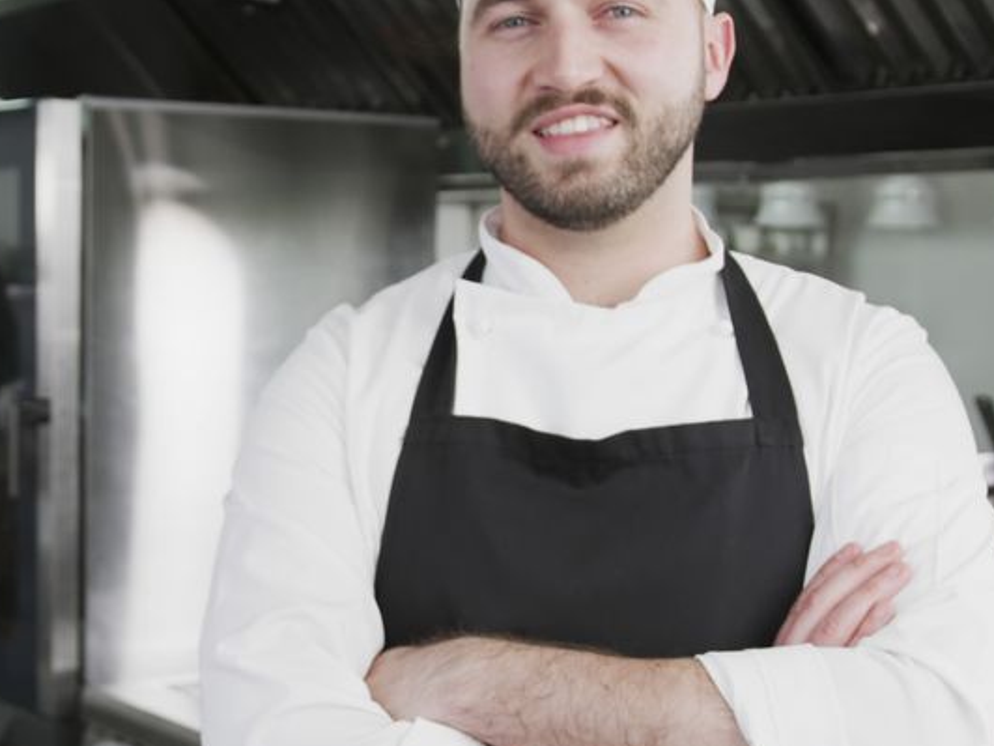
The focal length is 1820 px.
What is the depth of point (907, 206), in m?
2.791
